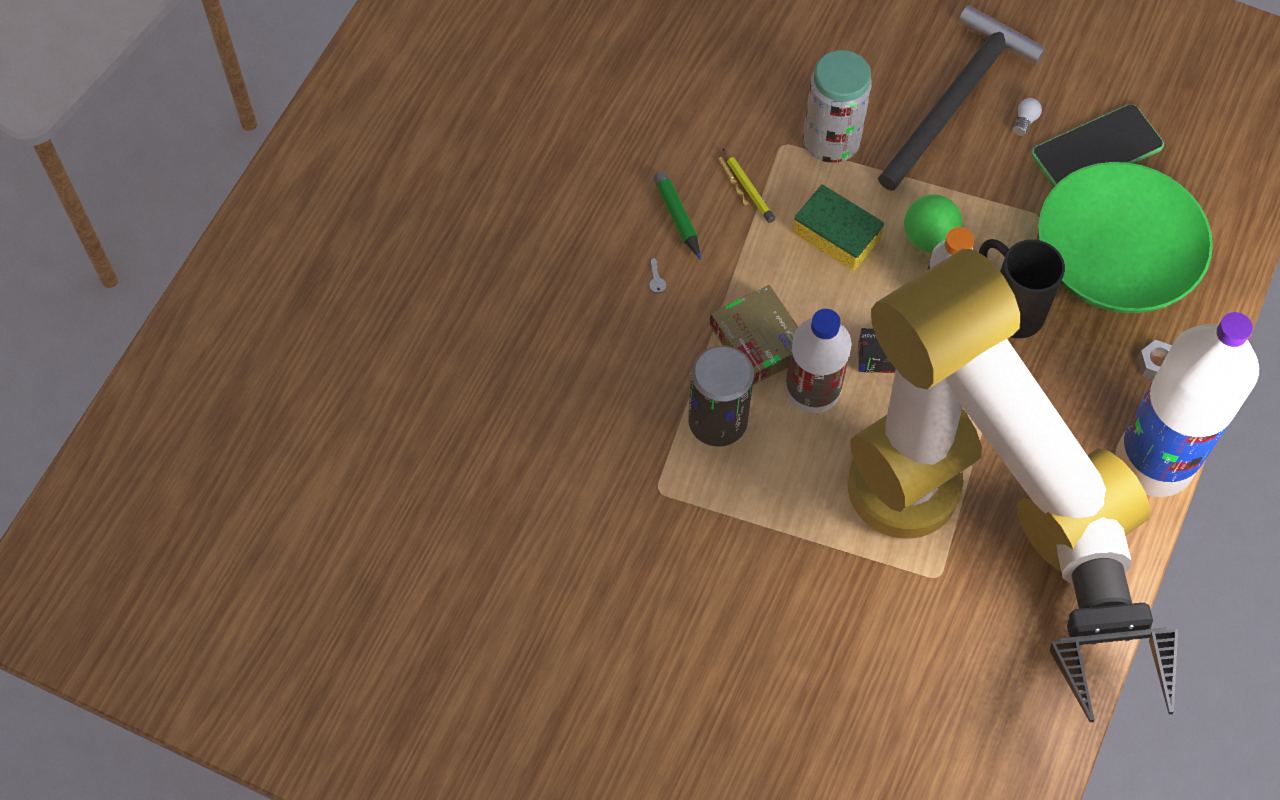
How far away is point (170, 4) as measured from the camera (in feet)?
9.55

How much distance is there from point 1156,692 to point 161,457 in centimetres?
159.8

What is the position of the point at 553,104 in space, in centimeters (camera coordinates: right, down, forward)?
(-10.5, -35.7, 229.2)

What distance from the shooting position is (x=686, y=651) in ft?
6.52

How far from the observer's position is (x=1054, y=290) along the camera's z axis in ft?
6.79

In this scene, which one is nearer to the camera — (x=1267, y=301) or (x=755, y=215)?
(x=755, y=215)

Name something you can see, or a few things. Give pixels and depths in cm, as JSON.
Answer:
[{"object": "pencil", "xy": [749, 187], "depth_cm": 222.9}, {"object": "marker", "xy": [677, 211], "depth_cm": 220.6}]

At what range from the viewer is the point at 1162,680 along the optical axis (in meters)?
1.88

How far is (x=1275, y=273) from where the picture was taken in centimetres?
323.1

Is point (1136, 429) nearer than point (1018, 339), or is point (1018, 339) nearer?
point (1136, 429)

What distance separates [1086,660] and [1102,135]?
2.158ft

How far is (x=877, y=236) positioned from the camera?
2.19 m

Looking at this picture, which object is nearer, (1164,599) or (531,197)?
(531,197)

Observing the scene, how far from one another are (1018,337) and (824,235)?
0.25 m

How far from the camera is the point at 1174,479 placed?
6.650 ft

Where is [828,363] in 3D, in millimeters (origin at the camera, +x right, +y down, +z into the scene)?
(200, -39, 2010)

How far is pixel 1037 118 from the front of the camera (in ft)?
7.46

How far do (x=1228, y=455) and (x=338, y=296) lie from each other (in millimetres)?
1599
